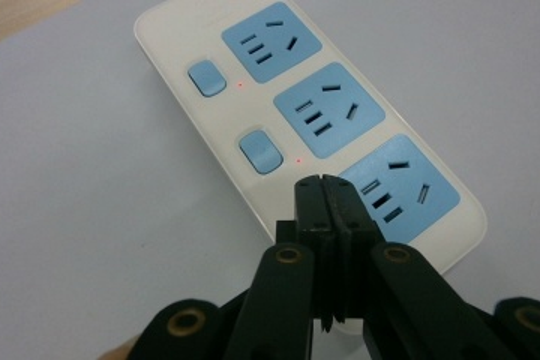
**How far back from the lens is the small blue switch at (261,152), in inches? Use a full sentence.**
In this image, the depth of the small blue switch at (261,152) is roughly 5.0 inches.

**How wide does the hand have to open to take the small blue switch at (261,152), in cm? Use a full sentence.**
The real-world width of the small blue switch at (261,152) is close to 1.1 centimetres.

